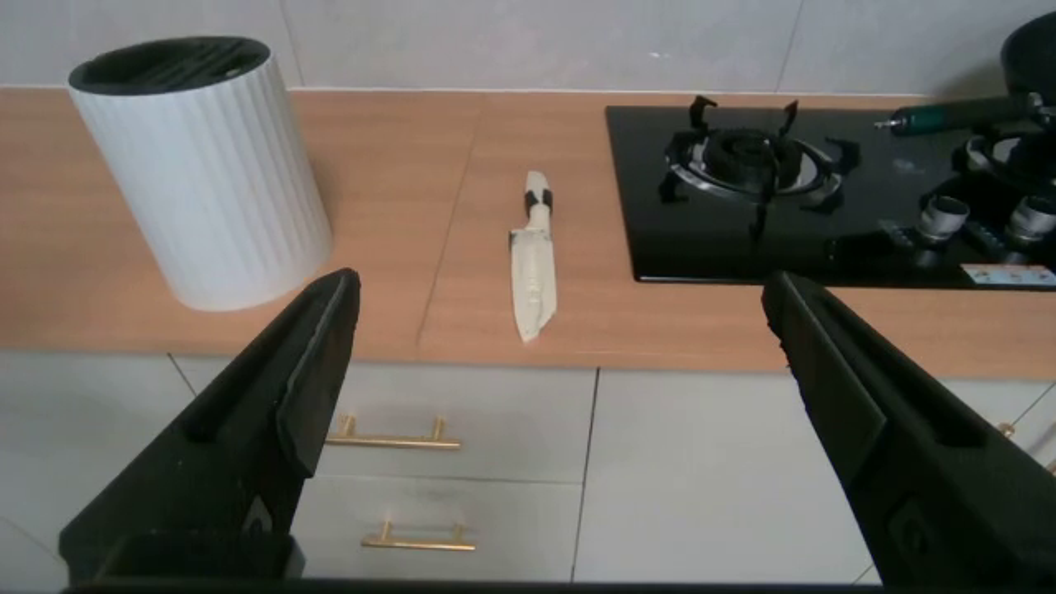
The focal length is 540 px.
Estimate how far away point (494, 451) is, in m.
0.606
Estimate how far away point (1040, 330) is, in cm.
49.0
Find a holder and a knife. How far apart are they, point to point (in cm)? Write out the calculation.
Holder: at (208, 174), depth ≈ 40.6 cm
Knife: at (535, 276), depth ≈ 51.8 cm
Offset in the image plane ≈ 26.1 cm
Depth offset = 51.8 − 40.6 = 11.2 cm
Straight-line distance = √(offset in the image plane² + depth offset²) = √(26.1² + 11.2²) = 28.4 cm
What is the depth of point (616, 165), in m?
0.700
